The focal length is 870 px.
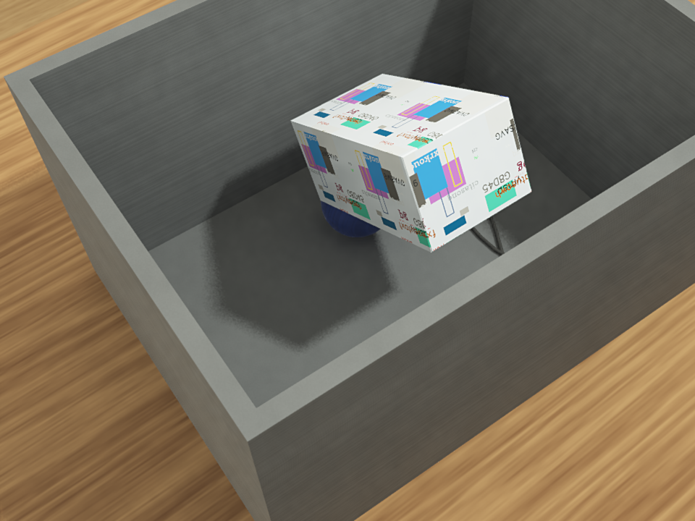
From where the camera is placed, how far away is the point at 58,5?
186.1 centimetres

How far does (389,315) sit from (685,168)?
27.0cm

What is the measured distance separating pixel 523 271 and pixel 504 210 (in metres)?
0.296

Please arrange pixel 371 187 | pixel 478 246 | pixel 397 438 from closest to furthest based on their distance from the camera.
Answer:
pixel 397 438 → pixel 371 187 → pixel 478 246

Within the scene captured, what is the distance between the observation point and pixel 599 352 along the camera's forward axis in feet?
2.229

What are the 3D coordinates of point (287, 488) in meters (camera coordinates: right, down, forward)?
(-0.034, 0.127, 0.485)

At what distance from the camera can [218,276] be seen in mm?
723

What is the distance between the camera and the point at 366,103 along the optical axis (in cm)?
63.7

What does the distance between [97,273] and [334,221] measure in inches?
7.92

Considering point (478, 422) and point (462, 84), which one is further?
point (462, 84)

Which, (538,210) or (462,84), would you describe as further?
(462,84)

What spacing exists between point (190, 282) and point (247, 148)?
4.75 inches

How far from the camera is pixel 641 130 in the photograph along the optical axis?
663 mm

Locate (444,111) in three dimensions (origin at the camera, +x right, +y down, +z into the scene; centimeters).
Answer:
(6.4, -9.8, 57.2)

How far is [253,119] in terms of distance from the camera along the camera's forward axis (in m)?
0.700

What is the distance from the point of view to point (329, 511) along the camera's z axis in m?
0.560

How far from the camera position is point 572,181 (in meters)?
0.772
